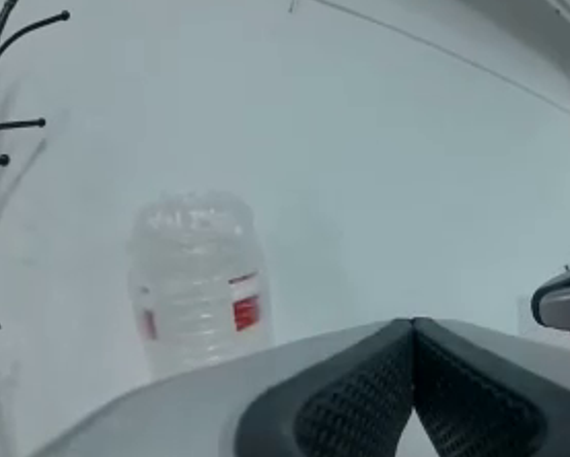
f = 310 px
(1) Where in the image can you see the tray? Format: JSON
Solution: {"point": null}
